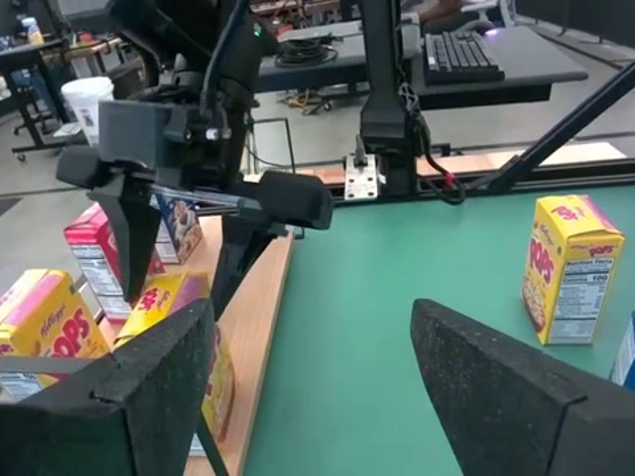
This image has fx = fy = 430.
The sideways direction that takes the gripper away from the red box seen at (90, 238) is right.
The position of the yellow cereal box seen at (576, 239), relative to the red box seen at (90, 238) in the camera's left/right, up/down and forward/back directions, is 16.3 in right, 0.1 in down and 2.2 in back.
